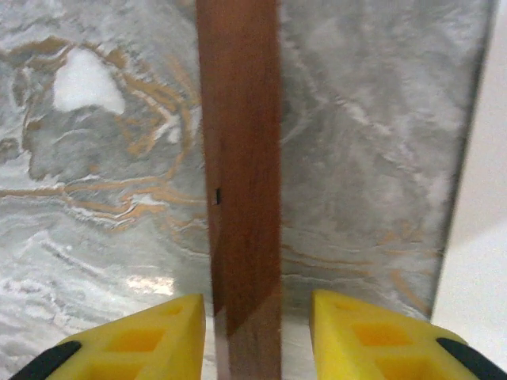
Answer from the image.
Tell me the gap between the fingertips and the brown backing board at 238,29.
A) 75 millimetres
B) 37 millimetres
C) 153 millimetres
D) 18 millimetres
A) 75 millimetres
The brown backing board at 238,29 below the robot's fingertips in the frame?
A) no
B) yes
A) no
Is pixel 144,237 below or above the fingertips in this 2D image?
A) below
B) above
B) above
